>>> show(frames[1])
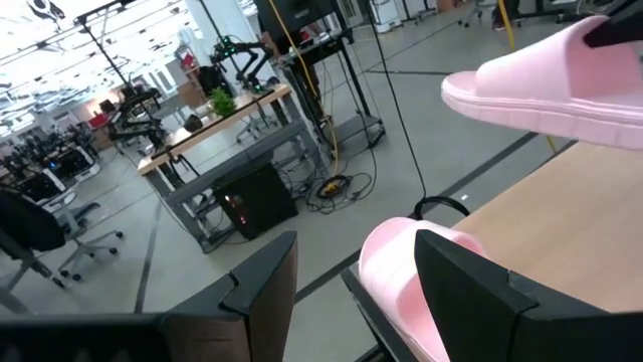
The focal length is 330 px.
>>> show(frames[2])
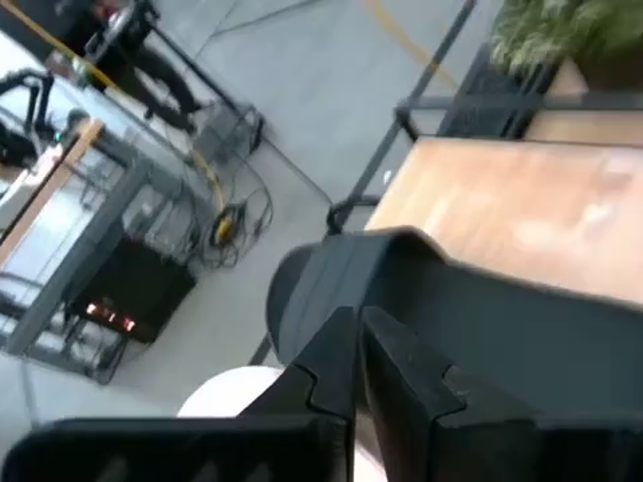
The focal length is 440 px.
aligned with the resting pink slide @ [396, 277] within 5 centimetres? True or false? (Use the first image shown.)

False

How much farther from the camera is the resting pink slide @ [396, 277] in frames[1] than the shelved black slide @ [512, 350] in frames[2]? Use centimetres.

8.0 centimetres

